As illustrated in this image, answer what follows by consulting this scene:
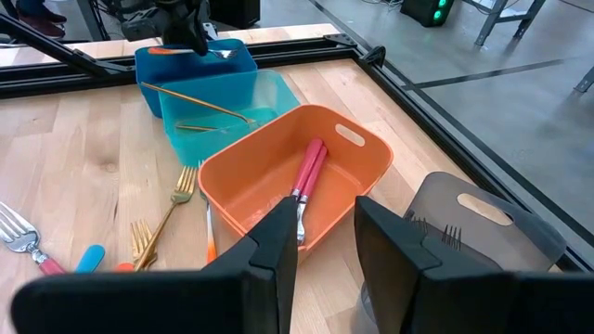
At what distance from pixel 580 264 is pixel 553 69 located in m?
3.141

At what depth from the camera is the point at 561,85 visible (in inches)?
94.85

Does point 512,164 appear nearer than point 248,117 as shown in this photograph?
No

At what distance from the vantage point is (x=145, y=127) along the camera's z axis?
47.5 cm

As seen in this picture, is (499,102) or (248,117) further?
(499,102)

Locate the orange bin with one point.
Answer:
(279,158)

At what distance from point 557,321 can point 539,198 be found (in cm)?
197.3

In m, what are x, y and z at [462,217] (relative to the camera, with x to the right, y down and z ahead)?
(0.197, 0.059, 0.351)

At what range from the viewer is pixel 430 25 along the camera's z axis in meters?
3.177

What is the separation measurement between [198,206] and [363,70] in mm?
461

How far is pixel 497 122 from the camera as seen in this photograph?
6.604 feet

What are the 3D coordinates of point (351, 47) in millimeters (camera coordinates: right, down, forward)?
(129, -271, 682)

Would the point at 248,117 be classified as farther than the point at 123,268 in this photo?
Yes

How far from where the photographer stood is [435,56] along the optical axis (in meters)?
2.680

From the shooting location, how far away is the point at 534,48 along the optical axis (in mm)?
2878

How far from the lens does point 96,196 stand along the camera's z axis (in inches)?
14.83

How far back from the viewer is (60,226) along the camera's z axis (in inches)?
13.53

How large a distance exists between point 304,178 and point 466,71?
8.760 feet
